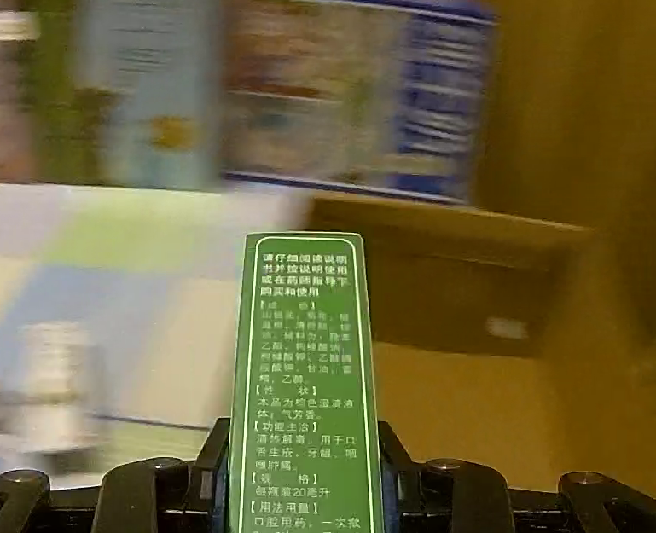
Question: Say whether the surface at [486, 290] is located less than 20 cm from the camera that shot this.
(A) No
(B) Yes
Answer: (A)

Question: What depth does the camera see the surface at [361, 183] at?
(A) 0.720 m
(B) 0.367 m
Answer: (A)

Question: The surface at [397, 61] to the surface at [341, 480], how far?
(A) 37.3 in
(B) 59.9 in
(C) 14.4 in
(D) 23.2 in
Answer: (D)

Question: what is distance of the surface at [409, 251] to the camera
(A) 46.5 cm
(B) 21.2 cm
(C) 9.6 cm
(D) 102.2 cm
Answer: (A)

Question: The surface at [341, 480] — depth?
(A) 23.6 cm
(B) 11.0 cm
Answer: (B)

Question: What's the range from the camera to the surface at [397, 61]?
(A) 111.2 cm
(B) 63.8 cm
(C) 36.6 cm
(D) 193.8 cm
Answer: (B)

